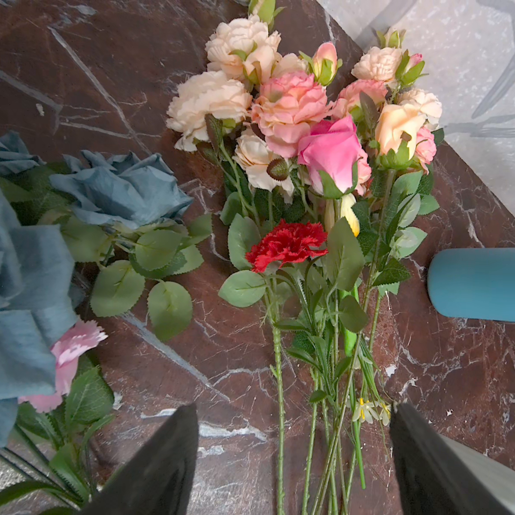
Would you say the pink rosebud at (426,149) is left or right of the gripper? Right.
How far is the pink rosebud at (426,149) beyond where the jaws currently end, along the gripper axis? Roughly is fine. Roughly 29 centimetres.
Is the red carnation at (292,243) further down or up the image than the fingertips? Up.
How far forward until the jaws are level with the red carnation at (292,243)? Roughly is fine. Roughly 15 centimetres.
